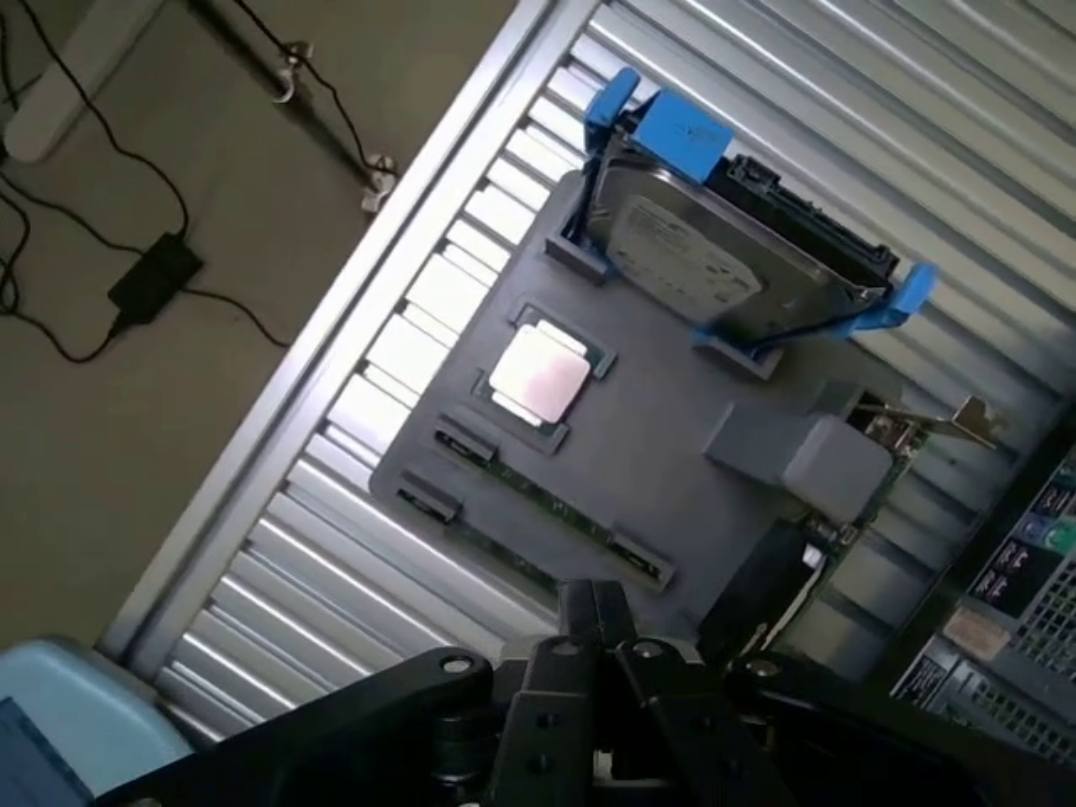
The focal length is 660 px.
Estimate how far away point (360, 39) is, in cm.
117.9
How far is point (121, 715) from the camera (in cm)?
32.7
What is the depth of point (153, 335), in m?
1.199
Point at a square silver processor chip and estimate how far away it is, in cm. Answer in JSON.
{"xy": [543, 369], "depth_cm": 33.9}
